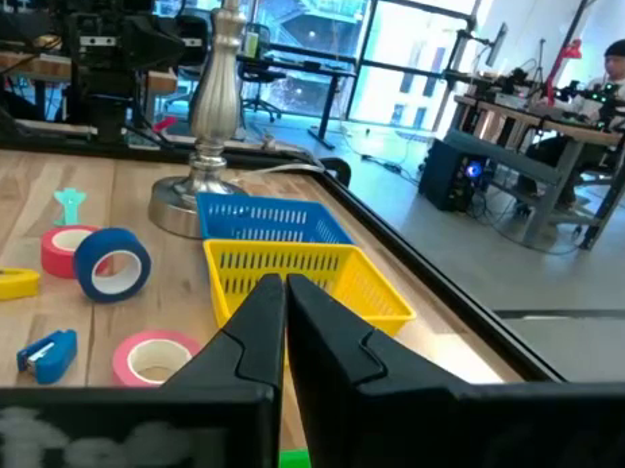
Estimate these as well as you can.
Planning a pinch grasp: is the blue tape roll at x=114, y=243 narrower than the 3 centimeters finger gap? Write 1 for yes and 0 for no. 0
